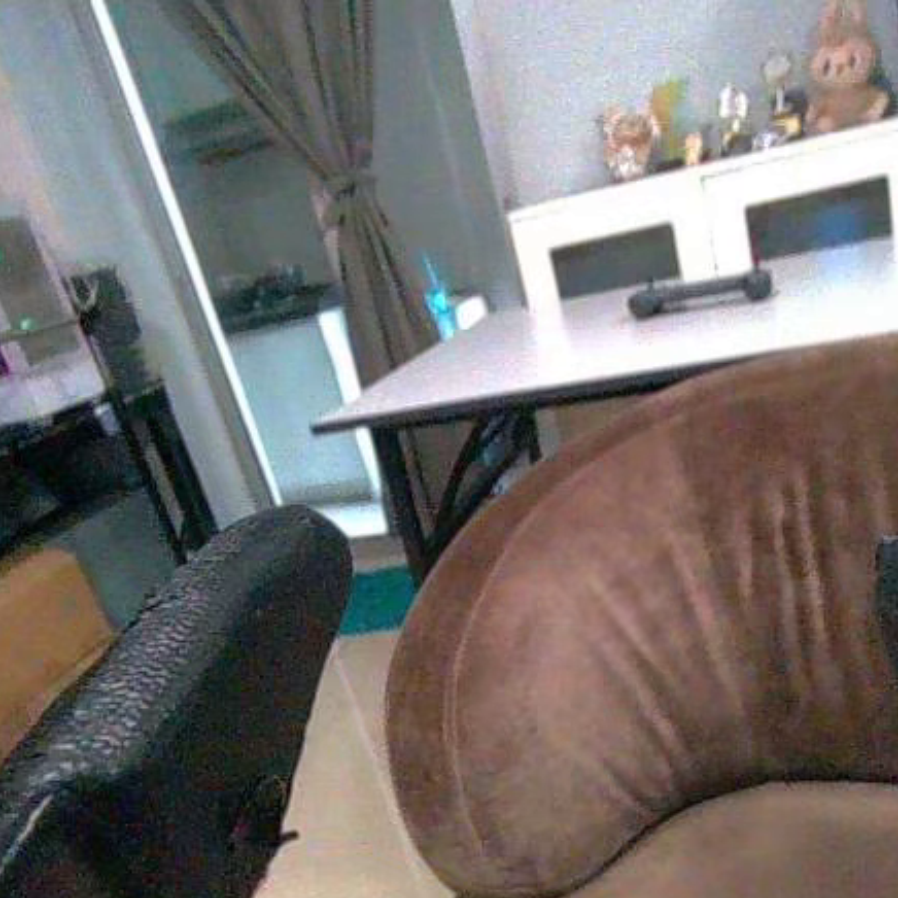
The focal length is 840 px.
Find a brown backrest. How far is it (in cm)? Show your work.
Position in the image: (641, 639)
Edge pixels: (734, 368), (860, 780)
Apparent span = sqrt((860 - 734)^2 + (780 - 368)^2) = 431 px
Real span: about 39.1 cm
Distance = focal length * real span / apparent span = 840 * 39.1 / 431 = 76.2 cm
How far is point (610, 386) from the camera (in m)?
0.911
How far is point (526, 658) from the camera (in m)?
0.685
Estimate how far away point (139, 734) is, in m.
0.061
